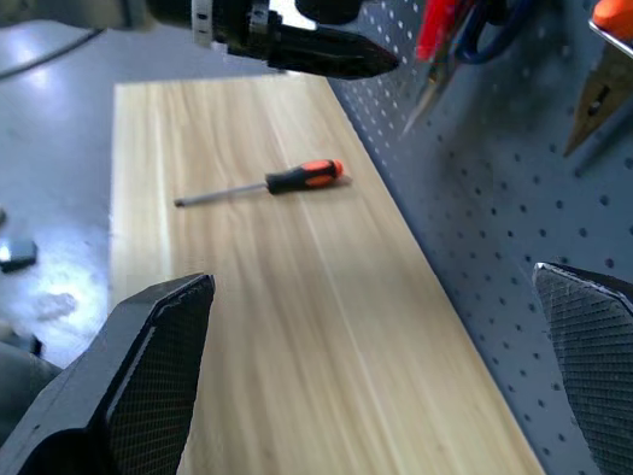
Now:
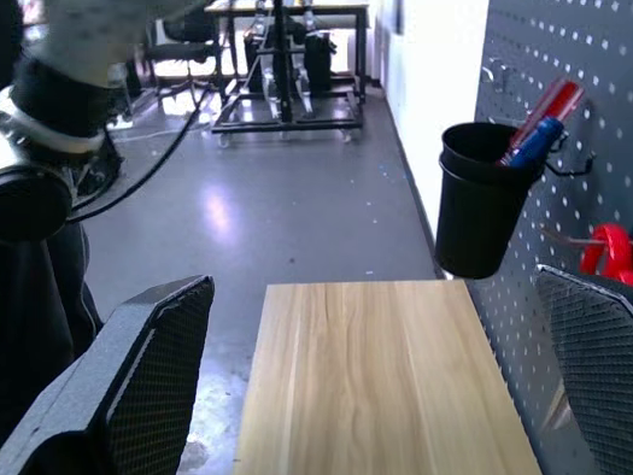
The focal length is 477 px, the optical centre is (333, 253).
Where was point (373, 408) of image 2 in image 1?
[246, 181]
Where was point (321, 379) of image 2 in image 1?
[190, 163]
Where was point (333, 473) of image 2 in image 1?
[215, 235]
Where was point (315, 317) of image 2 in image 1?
[175, 111]
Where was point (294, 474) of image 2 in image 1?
[177, 240]
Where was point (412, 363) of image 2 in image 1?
[280, 144]
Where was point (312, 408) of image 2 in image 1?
[186, 187]
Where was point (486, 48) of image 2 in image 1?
out of view
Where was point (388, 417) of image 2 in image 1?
[262, 187]
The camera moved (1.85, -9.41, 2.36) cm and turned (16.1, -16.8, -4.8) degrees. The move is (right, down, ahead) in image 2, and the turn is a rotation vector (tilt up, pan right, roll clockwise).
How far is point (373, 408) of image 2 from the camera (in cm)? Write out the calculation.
Same point in image 1: (246, 181)
Lens distortion: small
With the camera's turn undone = (246, 181) rotated by (-16.1, 16.8, 4.8) degrees = (388, 316)
Disparity in y = 316 − 408 = -92 px
Pixels from centre = 316 − 253 = 63 px
Depth = (focal length × move down − pixels from centre × move ahead) ÷ disparity = (477 × (-9.41) − 63 × 2.36) ÷ (-92) = (-4488.57 − 148.68) ÷ (-92) = -4637.25 ÷ (-92) = 50.4 cm
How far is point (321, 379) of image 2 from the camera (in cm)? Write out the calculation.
Same point in image 1: (190, 163)
Lens distortion: small
With the camera's turn undone = (190, 163) rotated by (-16.1, 16.8, 4.8) degrees = (338, 295)
Disparity in y = 295 − 379 = -84 px
Pixels from centre = 295 − 253 = 42 px
Depth = (focal length × move down − pixels from centre × move ahead) ÷ disparity = (477 × (-9.41) − 42 × 2.36) ÷ (-84) = (-4488.57 − 99.12) ÷ (-84) = -4587.69 ÷ (-84) = 54.6 cm
